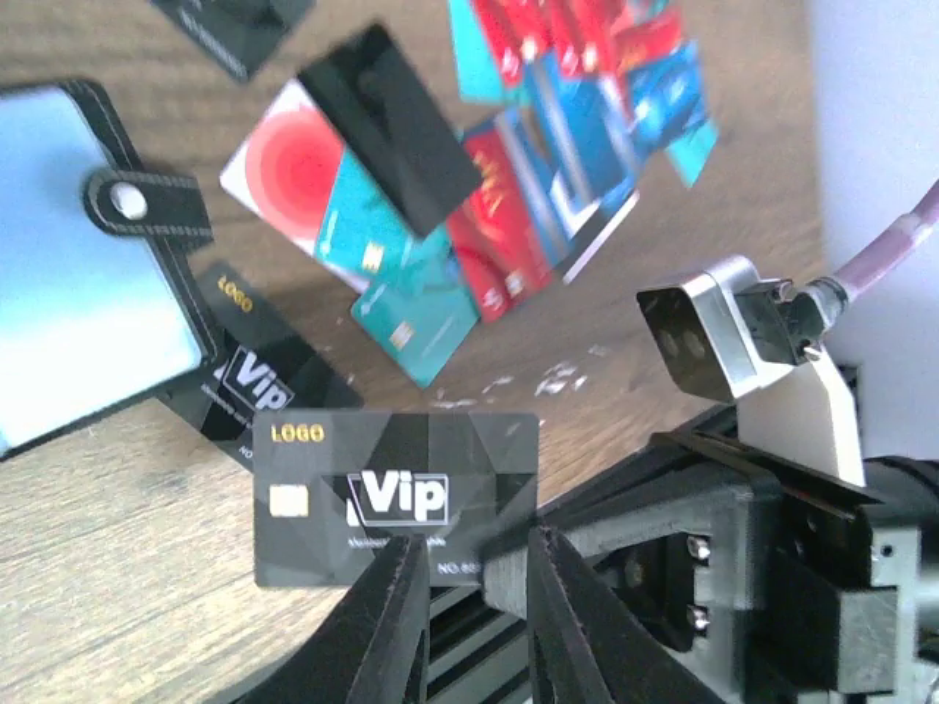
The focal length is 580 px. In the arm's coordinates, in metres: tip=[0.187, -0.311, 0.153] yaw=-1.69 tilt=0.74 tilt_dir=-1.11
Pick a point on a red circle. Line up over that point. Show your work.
Red circle: at (295, 150)
Spot straight below the gripper: (290, 464)
Error right in the picture ≈ 0.027 m
Error up in the picture ≈ 0.111 m
Picture right, in the arm's axes = (cos(yaw), sin(yaw)) = (cos(-1.69), sin(-1.69)) = (-0.119, -0.993)
Picture up, in the arm's axes = (-sin(yaw), cos(yaw)) = (0.993, -0.119)
Move = error right · picture right + error up · picture up = 0.027 · (-0.119, -0.993) + 0.111 · (0.993, -0.119) = (0.107, -0.040) m
Goal = tip + move = (0.187, -0.311) + (0.107, -0.040) = (0.294, -0.351) m
Distance to move = √(0.107² + (-0.040)²) = 0.114 m
Lined up before moving (within 0.02 m)? 0.114 ≥ 0.02, so no
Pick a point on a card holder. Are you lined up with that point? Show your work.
Card holder: at (109, 326)
Spot straight below the gripper: (290, 464)
Error right in the picture ≈ -0.039 m
Error up in the picture ≈ 0.042 m
Picture right, in the arm's axes = (cos(yaw), sin(yaw)) = (cos(-1.69), sin(-1.69)) = (-0.119, -0.993)
Picture up, in the arm's axes = (-sin(yaw), cos(yaw)) = (0.993, -0.119)
Move = error right · picture right + error up · picture up = -0.039 · (-0.119, -0.993) + 0.042 · (0.993, -0.119) = (0.046, 0.034) m
Goal = tip + move = (0.187, -0.311) + (0.046, 0.034) = (0.233, -0.277) m
Distance to move = √(0.046² + 0.034²) = 0.057 m
Lined up (within 0.02 m)? 0.057 ≥ 0.02, so no
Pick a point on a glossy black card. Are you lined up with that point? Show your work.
Glossy black card: at (363, 84)
Spot straight below the gripper: (290, 464)
Error right in the picture ≈ 0.057 m
Error up in the picture ≈ 0.144 m
Picture right, in the arm's axes = (cos(yaw), sin(yaw)) = (cos(-1.69), sin(-1.69)) = (-0.119, -0.993)
Picture up, in the arm's axes = (-sin(yaw), cos(yaw)) = (0.993, -0.119)
Move = error right · picture right + error up · picture up = 0.057 · (-0.119, -0.993) + 0.144 · (0.993, -0.119) = (0.136, -0.074) m
Goal = tip + move = (0.187, -0.311) + (0.136, -0.074) = (0.323, -0.385) m
Distance to move = √(0.136² + (-0.074)²) = 0.155 m
Lined up (within 0.02 m)? 0.155 ≥ 0.02, so no
